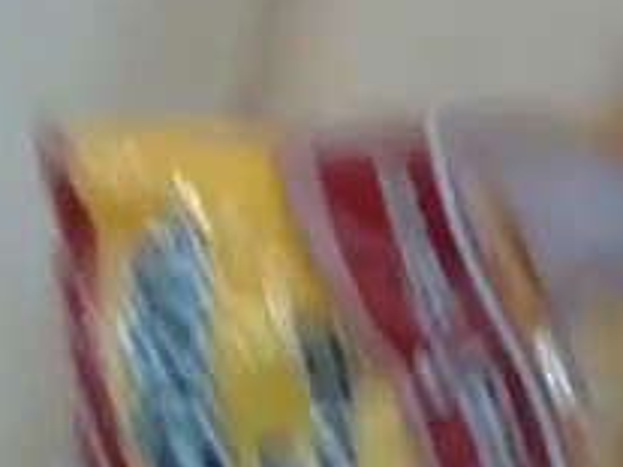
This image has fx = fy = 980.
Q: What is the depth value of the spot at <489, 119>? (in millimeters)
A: Approx. 155 millimeters.
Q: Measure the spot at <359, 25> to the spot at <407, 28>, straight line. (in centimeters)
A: Approx. 0.8 centimeters.
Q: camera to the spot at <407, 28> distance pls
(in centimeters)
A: Approx. 16.4 centimeters.
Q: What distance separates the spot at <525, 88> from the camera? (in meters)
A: Approx. 0.155 meters.
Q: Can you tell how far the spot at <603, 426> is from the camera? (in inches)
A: Approx. 4.5 inches.
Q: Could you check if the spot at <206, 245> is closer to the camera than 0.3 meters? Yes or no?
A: Yes.
